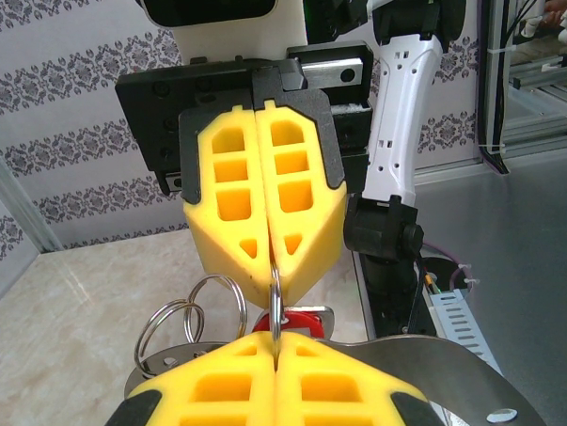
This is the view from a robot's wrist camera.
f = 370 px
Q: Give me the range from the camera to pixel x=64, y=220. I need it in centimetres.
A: 87.9cm.
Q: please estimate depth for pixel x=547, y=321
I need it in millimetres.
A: 426mm.
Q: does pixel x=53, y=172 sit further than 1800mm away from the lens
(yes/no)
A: No.
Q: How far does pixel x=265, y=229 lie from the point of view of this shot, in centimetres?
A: 10.7cm.
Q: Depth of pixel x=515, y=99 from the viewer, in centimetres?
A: 94.3cm.
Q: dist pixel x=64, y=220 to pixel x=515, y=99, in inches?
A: 45.7in.
